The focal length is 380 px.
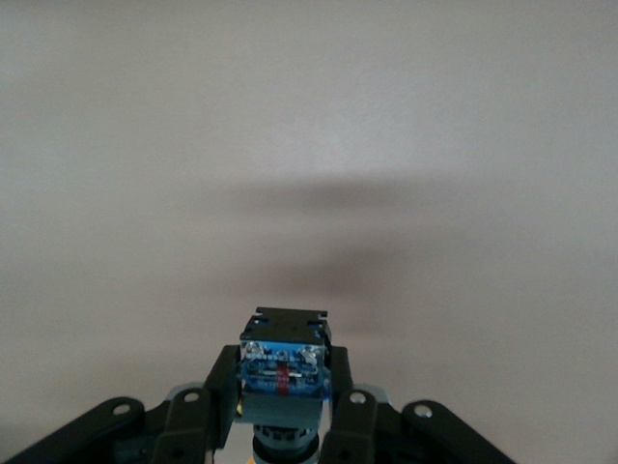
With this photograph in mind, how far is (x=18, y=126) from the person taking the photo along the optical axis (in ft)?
1.280

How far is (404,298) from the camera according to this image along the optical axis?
0.387 metres

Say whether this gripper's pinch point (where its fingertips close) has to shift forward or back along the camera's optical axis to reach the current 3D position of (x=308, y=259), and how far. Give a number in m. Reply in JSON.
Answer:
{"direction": "forward", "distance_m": 0.225}

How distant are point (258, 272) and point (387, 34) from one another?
0.264 metres

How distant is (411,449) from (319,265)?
288 mm

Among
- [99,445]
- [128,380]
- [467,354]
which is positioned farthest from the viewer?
[128,380]

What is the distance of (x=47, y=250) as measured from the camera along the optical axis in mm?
413

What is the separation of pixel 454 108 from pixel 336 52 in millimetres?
123

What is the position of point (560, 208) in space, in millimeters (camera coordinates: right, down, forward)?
(241, -24, 358)

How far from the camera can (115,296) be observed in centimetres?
41.6

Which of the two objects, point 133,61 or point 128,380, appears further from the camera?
point 128,380

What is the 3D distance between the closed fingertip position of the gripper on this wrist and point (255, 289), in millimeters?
241

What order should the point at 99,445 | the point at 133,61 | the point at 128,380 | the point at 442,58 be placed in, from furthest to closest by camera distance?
the point at 128,380 > the point at 133,61 > the point at 442,58 > the point at 99,445

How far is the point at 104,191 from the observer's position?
39.5cm

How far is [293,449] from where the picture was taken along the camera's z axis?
0.458 ft

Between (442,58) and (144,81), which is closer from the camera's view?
(442,58)

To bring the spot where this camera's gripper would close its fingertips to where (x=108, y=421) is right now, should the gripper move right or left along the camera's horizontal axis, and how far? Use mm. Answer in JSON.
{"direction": "left", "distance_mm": 46}

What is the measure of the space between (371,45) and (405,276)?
226 millimetres

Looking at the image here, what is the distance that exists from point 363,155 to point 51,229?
34.8cm

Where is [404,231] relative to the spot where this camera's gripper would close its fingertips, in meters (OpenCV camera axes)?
(0.104, -0.062, 0.211)

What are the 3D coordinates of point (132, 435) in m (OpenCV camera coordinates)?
(-0.050, 0.057, 0.104)

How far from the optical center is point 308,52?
35.2 cm

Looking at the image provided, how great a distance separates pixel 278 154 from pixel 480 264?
9.07 inches

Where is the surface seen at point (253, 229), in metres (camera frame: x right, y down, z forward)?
(-0.060, -0.004, 0.388)

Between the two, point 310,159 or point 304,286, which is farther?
point 304,286

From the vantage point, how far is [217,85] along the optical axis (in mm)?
365

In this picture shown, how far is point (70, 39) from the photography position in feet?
1.211
